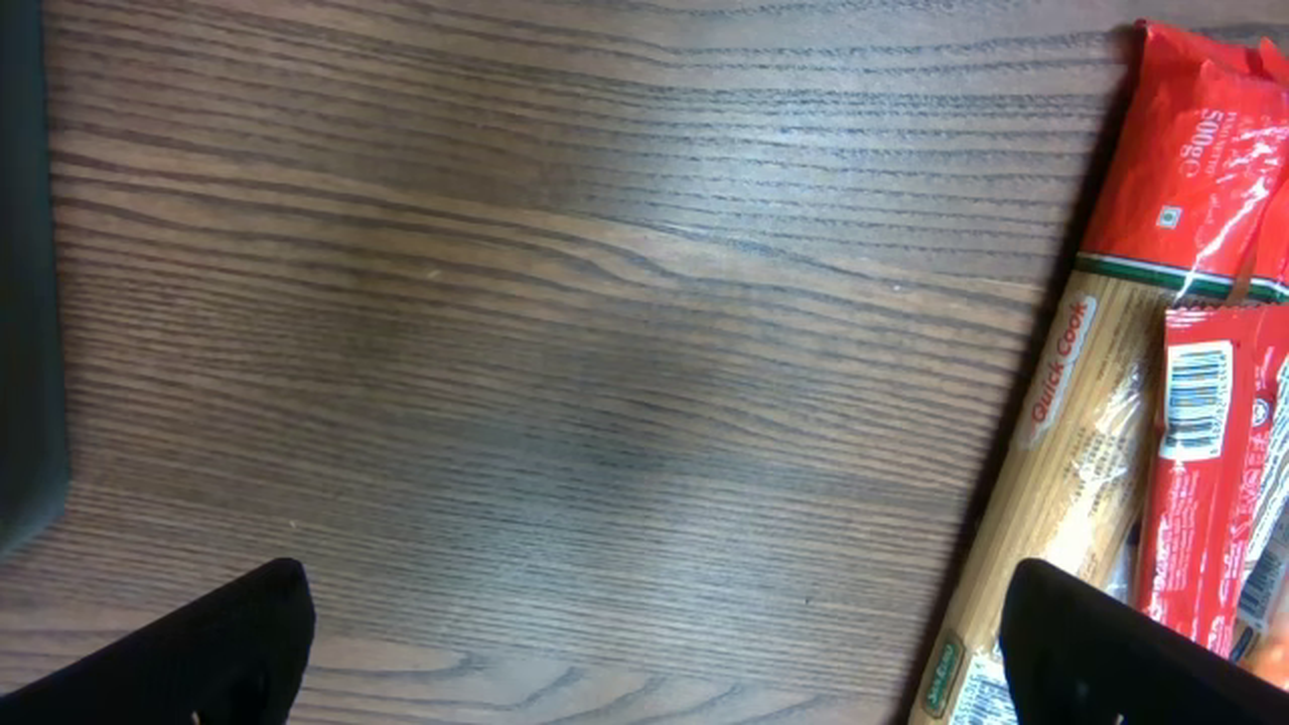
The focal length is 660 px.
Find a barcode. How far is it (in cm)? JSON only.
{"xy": [1197, 395], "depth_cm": 17.5}
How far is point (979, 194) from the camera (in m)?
0.202
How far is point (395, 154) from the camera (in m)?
0.194
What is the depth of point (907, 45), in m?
0.191
